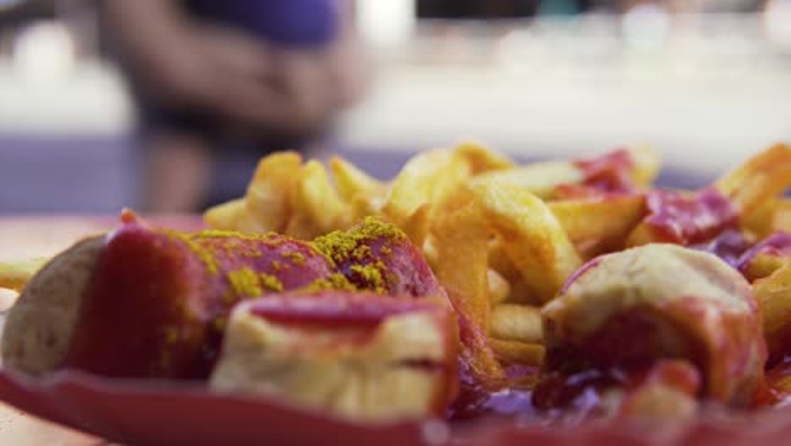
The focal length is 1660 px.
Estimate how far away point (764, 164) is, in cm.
34.3
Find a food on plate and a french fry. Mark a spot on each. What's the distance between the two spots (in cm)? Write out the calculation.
Food on plate: at (343, 353), depth ≈ 22.1 cm
French fry: at (463, 262), depth ≈ 28.8 cm
Difference in the image plane ≈ 2.1 cm
Depth difference = 28.8 - 22.1 = 6.7 cm
Straight-line distance = sqrt(difference in the image plane^2 + depth difference^2) = sqrt(2.1^2 + 6.7^2) = 7.0 cm
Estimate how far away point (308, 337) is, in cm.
22.4
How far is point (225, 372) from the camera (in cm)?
22.4
